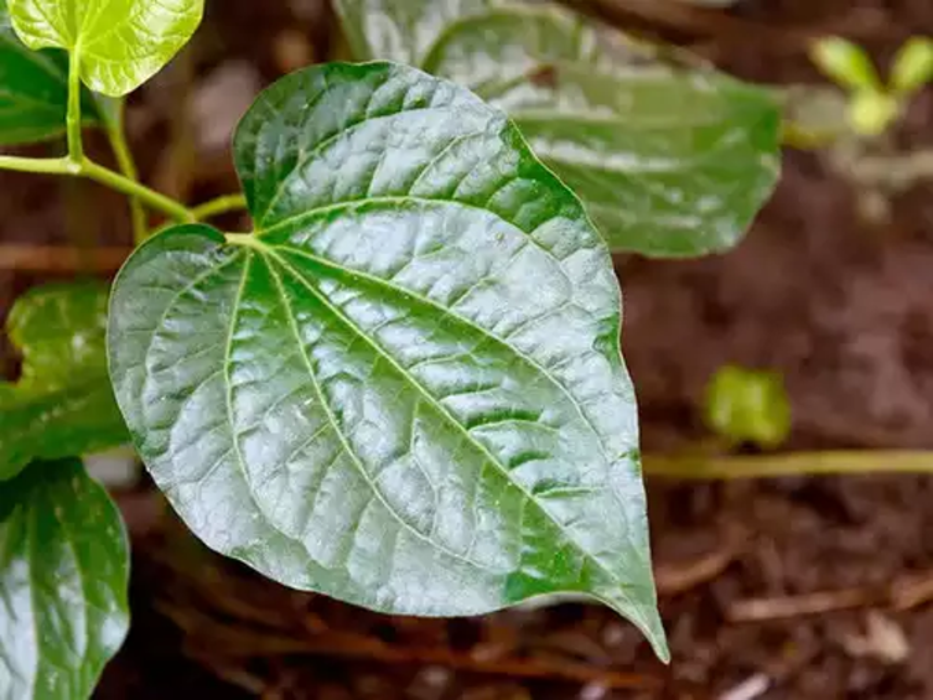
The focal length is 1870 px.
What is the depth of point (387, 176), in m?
0.320
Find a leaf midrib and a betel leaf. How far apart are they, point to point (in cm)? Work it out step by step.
Leaf midrib: at (453, 423), depth ≈ 30.0 cm
Betel leaf: at (393, 360), depth ≈ 30.8 cm
Difference across the image ≈ 1.4 cm
Depth difference = 30.8 - 30.0 = 0.8 cm
Straight-line distance = √(difference across the image² + depth difference²) = √(1.4² + 0.8²) = 1.6 cm
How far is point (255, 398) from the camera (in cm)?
30.6
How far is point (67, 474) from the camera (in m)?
0.350
